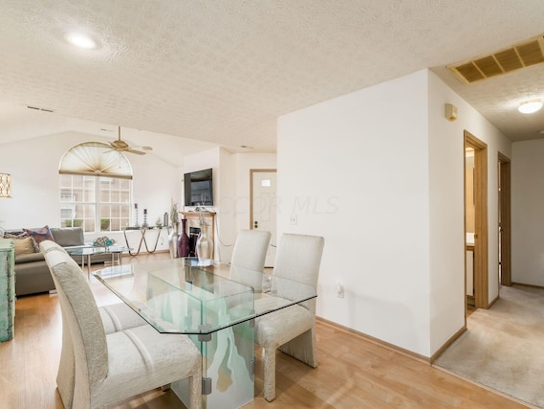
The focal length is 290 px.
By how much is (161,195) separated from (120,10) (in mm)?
6829

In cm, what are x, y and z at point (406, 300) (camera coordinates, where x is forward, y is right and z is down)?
(239, 112, 79)

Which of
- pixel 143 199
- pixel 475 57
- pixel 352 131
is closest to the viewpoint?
pixel 475 57

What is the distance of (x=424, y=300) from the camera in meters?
2.31

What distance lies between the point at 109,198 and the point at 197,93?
5.86 metres

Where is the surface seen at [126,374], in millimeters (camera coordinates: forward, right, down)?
(1382, -682, 800)

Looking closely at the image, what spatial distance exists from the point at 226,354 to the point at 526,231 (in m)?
5.08

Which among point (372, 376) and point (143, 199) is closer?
point (372, 376)

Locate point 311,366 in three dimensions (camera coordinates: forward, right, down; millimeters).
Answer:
(2231, 302, 1240)

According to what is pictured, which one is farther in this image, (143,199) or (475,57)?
(143,199)

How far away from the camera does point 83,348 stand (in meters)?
1.30

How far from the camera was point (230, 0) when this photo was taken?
5.02 ft

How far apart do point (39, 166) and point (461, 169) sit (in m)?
7.75

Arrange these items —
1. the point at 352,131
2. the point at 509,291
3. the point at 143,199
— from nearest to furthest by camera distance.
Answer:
the point at 352,131 < the point at 509,291 < the point at 143,199

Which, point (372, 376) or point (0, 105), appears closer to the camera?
point (372, 376)

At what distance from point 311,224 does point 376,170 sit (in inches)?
36.3

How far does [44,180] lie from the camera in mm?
6445

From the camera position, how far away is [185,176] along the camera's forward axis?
709 cm

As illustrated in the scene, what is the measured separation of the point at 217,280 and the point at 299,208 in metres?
1.26

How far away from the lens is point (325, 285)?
119 inches

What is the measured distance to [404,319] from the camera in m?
2.40

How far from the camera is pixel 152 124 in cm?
381

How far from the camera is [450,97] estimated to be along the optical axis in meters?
2.63
